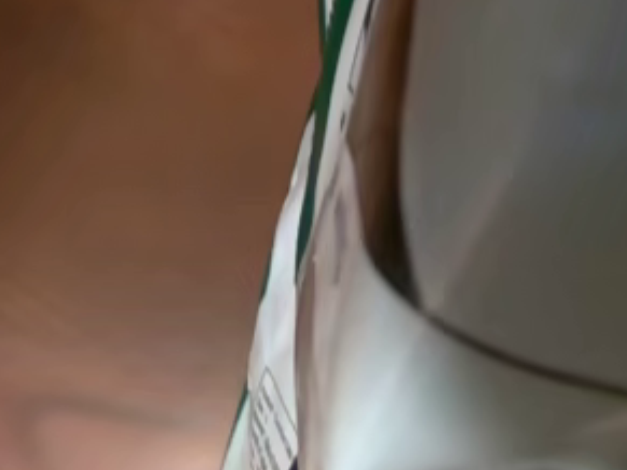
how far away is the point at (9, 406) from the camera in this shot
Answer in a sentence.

I'd estimate 40.2 centimetres.

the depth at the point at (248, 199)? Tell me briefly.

Roughly 39.9 centimetres from the viewpoint.

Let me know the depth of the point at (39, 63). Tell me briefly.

Maybe 44.4 centimetres.

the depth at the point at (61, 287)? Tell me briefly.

Maybe 41.1 centimetres.

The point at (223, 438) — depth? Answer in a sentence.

The depth is 37.5 centimetres.

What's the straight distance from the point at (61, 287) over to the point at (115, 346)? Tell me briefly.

Looks like 4.8 centimetres.

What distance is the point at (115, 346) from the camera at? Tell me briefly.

About 39.7 centimetres.

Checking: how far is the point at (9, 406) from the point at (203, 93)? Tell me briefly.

Straight line: 20.7 centimetres.

